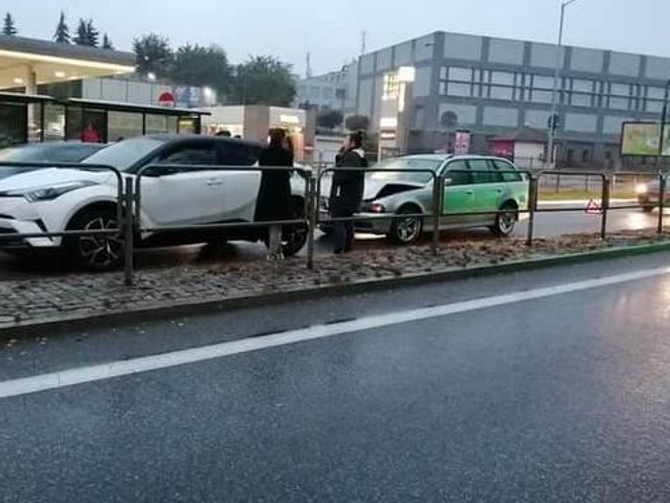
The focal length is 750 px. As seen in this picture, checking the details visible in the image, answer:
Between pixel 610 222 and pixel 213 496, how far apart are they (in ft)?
54.0

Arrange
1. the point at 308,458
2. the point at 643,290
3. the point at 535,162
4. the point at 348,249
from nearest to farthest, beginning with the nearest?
the point at 308,458
the point at 643,290
the point at 348,249
the point at 535,162

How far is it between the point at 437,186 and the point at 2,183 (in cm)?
553

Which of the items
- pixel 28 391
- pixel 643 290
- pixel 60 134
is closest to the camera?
pixel 28 391

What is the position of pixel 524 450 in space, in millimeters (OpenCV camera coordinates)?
(1019, 1067, 4125)

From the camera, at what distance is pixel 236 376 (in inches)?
201

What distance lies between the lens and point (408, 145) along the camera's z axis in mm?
80112

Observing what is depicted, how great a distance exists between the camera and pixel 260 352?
5.70m

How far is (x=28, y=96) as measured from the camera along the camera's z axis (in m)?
20.9

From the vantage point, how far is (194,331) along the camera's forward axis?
619 cm

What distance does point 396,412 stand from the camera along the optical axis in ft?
15.0

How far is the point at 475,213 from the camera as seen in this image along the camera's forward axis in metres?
11.8

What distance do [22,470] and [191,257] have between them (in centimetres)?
661

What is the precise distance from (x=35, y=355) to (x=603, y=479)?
380cm

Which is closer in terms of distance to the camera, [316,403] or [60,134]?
[316,403]

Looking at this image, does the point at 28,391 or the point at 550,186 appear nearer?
the point at 28,391

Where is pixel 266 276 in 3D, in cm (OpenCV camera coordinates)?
(-74, 27, 810)

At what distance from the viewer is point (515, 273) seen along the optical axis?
969cm

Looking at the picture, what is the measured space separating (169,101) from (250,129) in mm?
40234

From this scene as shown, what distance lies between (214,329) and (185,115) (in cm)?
2032

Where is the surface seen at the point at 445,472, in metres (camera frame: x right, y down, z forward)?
(0.55, 1.10, 3.79)

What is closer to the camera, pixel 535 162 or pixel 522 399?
pixel 522 399

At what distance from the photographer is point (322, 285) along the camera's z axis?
25.5 feet
